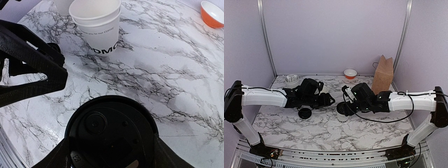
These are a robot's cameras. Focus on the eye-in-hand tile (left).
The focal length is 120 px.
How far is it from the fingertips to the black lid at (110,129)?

I estimate 0.016 meters.

